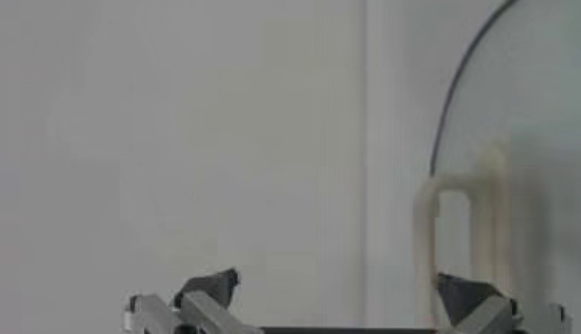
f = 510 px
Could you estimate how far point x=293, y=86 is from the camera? 58.4cm
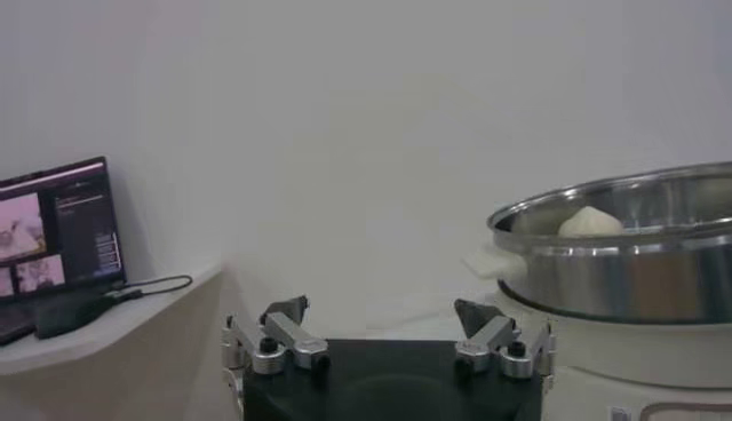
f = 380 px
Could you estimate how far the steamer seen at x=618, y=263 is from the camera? 27.6cm
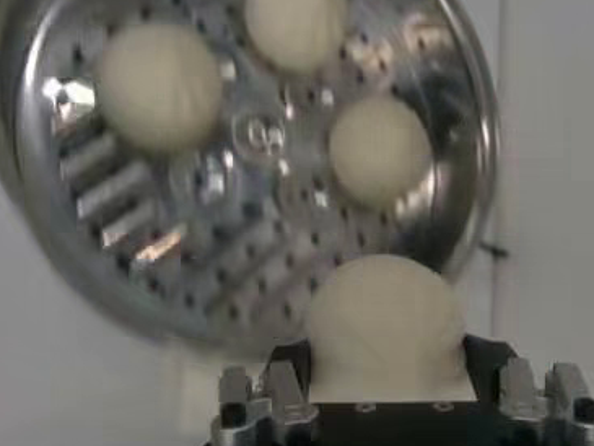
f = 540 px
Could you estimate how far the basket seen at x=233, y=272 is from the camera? 35.6cm
